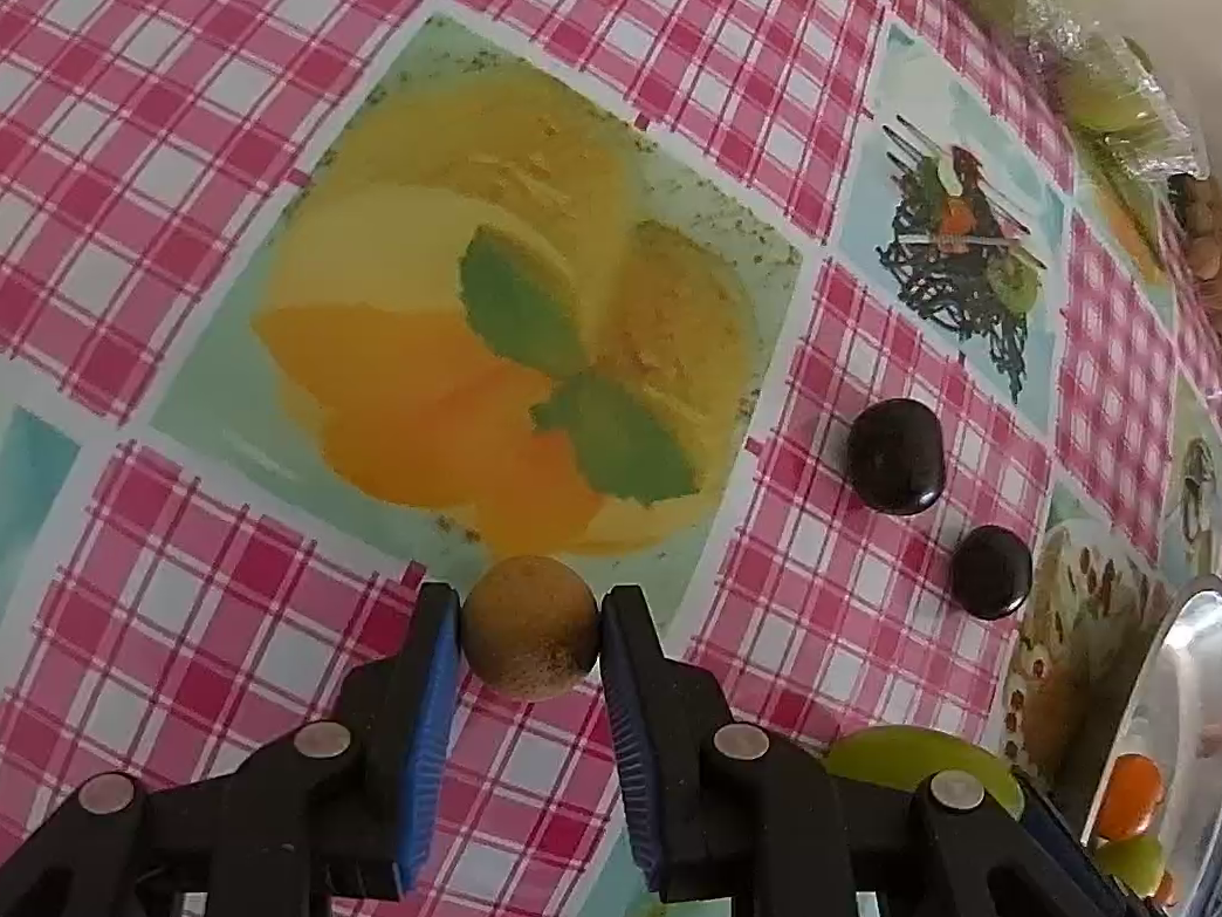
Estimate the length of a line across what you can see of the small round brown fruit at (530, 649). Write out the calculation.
Actual span ≈ 2.5 cm
Endpoints: (530, 556), (530, 702)
Span in pixels = 702 - 556 = 146 px
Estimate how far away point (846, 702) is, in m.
0.159
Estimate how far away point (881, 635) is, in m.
0.166
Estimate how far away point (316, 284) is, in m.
0.134
